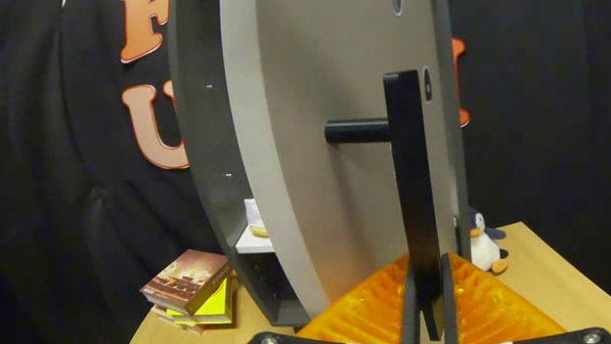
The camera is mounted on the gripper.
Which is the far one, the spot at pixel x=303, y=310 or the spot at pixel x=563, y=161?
the spot at pixel x=563, y=161
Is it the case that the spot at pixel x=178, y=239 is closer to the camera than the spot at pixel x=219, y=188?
no
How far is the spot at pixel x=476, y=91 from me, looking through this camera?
0.823 meters
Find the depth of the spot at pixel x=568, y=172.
0.834 meters
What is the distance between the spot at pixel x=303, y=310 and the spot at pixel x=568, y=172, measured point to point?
0.924 meters
